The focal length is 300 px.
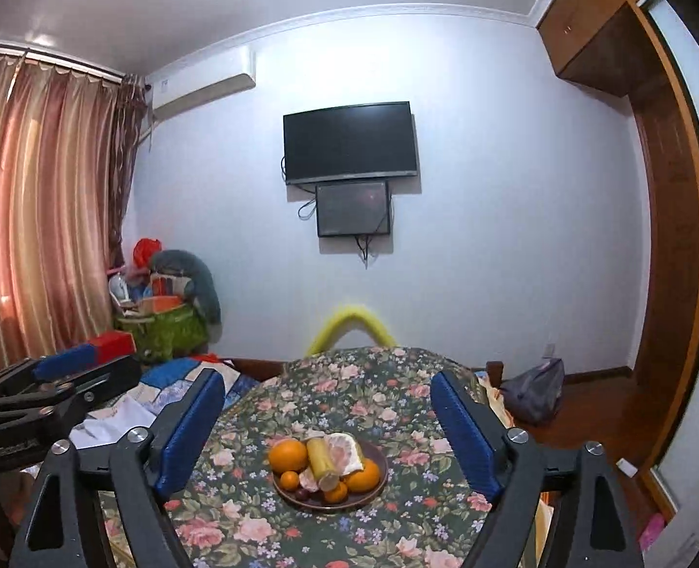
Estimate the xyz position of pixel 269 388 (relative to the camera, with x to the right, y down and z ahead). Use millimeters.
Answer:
(-233, 310, 825)

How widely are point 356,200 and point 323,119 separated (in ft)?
1.702

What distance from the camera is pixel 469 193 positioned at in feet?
4.978

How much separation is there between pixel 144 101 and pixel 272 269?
1.847 meters

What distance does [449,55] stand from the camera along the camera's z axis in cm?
137.8

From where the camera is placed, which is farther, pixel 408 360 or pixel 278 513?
pixel 408 360

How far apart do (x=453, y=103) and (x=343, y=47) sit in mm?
771

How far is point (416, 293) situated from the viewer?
5.435ft

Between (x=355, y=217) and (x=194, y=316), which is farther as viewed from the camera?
(x=194, y=316)

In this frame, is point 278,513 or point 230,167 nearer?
point 278,513

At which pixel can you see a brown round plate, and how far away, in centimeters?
[379, 480], 40.1 centimeters

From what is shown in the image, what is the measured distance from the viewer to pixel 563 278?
1.491 metres

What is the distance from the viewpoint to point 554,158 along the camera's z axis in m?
1.379

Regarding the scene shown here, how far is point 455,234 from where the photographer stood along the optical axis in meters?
1.567

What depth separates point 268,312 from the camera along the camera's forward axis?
71.26 inches

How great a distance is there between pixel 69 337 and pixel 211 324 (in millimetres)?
1015

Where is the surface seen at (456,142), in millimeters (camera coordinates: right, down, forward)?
(611, -796, 1480)

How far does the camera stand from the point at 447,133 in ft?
4.857
